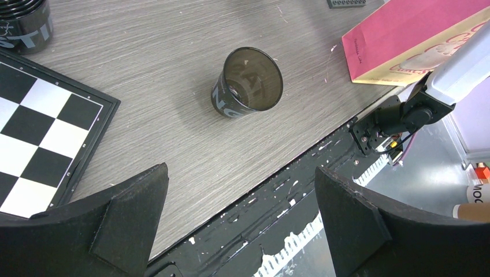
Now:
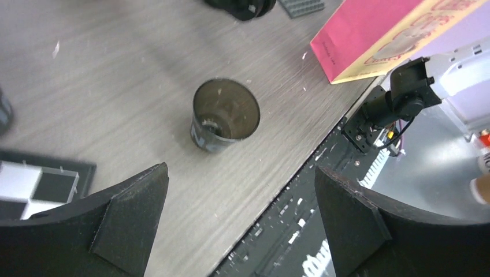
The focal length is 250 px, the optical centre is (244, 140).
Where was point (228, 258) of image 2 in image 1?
[220, 216]
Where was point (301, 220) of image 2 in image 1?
[293, 200]
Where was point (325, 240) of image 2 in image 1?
[309, 223]
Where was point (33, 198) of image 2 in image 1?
[58, 118]
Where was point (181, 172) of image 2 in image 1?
[195, 129]
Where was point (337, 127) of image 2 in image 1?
[346, 125]
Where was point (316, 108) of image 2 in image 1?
[332, 101]
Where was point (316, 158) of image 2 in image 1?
[320, 148]
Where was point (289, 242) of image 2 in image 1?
[277, 217]
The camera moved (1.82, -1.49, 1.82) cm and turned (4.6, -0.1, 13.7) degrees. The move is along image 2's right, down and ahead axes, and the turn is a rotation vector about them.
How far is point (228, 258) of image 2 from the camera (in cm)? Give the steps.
Same point in image 1: (220, 216)
Lens distortion: small
With the camera's turn undone = (220, 216) rotated by (-4.6, 0.1, -13.7) degrees = (241, 242)
Disparity in y = 242 - 258 = -16 px
Pixels from centre = 242 - 140 = 102 px
Depth = (focal length * move down - pixels from centre * move ahead) / disparity = (250 * (-1.49) - 102 * 1.82) / (-16) = (-372.5 - 185.64) / (-16) = -558.14 / (-16) = 34.9 cm
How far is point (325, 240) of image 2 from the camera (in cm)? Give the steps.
Same point in image 1: (309, 223)
Lens distortion: small
With the camera's turn undone = (309, 223) rotated by (-4.6, 0.1, -13.7) degrees = (332, 227)
Disparity in y = 227 - 240 = -13 px
Pixels from centre = 227 - 140 = 87 px
Depth = (focal length * move down - pixels from centre * move ahead) / disparity = (250 * (-1.49) - 87 * 1.82) / (-13) = (-372.5 - 158.34) / (-13) = -530.84 / (-13) = 40.8 cm
